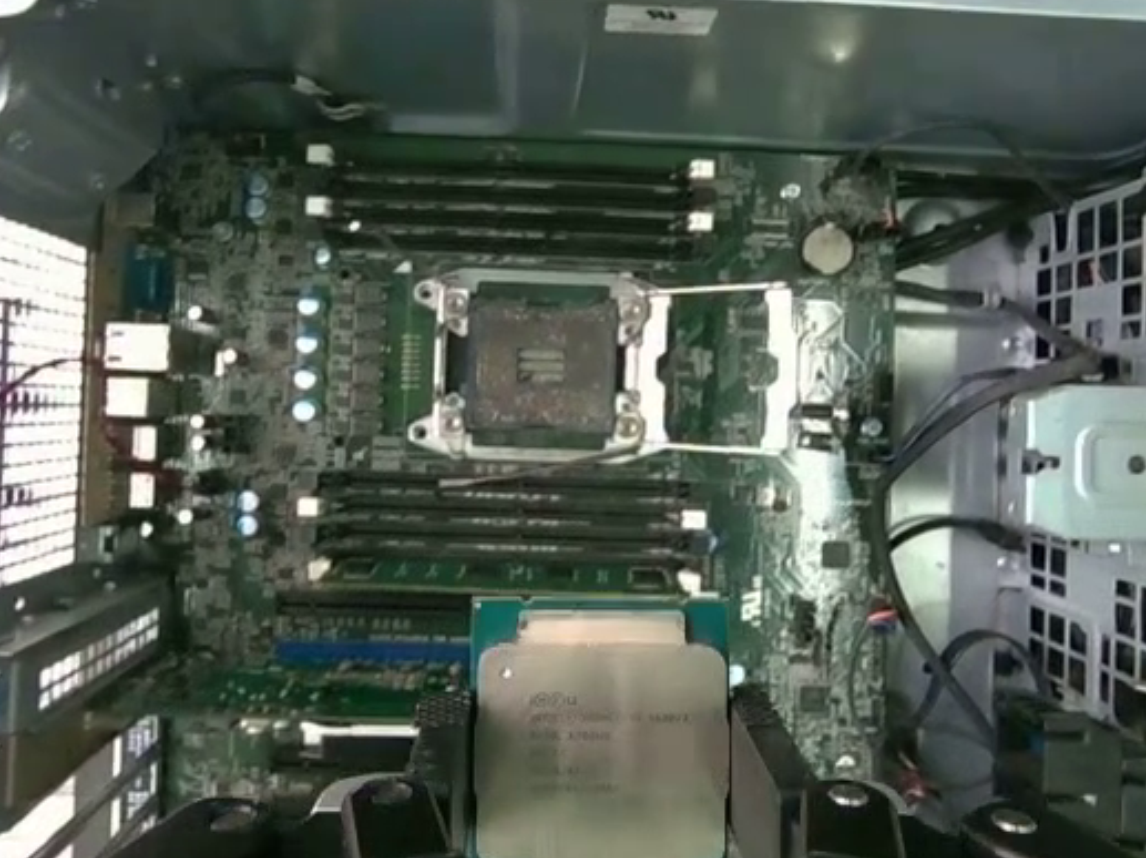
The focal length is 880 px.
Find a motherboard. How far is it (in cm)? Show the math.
Pixel: (515, 371)
Edges: (163, 468), (877, 459)
Span in pixels = √((877 − 163)² + (468 − 459)²) = 714 px
Physical span ≈ 28.3 cm
Depth = focal length × physical span ÷ span in pixels = 880 × 28.3 ÷ 714 = 34.9 cm
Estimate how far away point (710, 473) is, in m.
0.353
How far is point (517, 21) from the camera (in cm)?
23.6
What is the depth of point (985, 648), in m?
0.366
